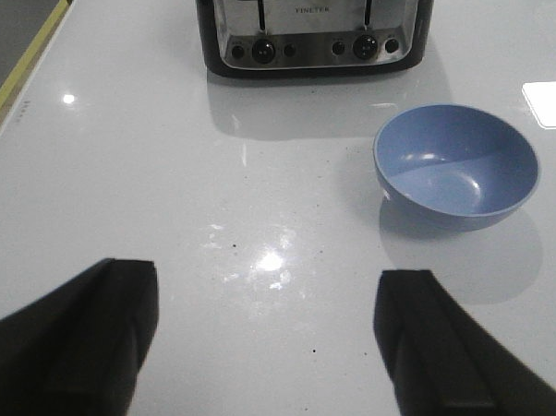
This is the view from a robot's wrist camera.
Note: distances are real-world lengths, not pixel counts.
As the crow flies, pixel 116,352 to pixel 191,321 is 297 mm.
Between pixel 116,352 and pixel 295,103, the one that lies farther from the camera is pixel 295,103.
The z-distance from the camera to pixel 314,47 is 511 mm.
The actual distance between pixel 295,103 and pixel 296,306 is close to 257 mm.
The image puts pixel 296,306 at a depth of 372 mm.
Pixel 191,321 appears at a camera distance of 368 mm.
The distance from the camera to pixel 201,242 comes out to 415 mm.
